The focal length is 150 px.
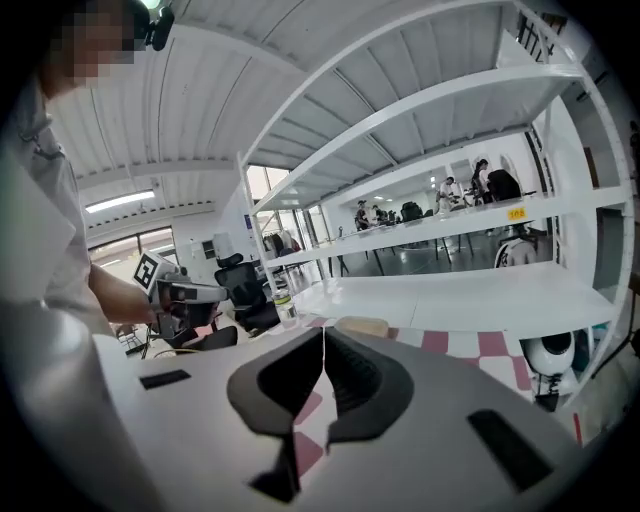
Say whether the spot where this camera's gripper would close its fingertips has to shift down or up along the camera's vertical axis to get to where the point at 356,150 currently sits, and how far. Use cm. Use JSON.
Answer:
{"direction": "up", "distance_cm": 56.5}

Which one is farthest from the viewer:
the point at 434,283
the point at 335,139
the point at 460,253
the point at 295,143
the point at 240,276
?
the point at 460,253

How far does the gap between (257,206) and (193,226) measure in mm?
3546

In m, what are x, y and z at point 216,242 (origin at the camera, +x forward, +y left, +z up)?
(3.319, 2.648, 0.311)

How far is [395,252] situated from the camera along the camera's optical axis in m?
3.590

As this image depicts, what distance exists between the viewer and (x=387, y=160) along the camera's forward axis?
0.839m

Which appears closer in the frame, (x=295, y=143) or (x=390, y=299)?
(x=390, y=299)

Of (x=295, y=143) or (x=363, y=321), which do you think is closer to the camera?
(x=363, y=321)

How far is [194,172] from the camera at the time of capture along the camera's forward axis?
1941mm

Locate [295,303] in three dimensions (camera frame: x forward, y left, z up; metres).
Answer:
(1.131, 0.211, -0.376)

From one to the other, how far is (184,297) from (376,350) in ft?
1.007

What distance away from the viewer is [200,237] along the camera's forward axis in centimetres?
321.3

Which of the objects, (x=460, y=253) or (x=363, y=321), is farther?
(x=460, y=253)

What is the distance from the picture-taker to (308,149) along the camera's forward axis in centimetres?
117.0

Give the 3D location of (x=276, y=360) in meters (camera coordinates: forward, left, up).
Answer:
(0.060, 0.021, -0.048)

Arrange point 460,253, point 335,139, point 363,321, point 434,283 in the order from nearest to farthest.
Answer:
point 363,321, point 335,139, point 434,283, point 460,253

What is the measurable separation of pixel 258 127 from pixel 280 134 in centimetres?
145.5

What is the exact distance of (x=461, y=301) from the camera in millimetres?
534

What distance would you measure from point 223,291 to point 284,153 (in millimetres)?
1296

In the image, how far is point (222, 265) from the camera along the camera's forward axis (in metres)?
1.546

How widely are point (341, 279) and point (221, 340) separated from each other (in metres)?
1.295

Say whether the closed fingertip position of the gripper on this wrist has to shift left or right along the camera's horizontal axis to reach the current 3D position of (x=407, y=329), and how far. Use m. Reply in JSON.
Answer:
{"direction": "right", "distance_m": 0.255}

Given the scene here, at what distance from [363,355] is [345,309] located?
2.734 ft

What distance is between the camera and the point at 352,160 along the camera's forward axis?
749 mm

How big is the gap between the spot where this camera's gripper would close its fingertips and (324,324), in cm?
49.5

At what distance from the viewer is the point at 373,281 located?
1163mm

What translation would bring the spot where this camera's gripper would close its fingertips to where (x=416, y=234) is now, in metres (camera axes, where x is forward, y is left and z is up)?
(0.340, -0.313, 0.120)
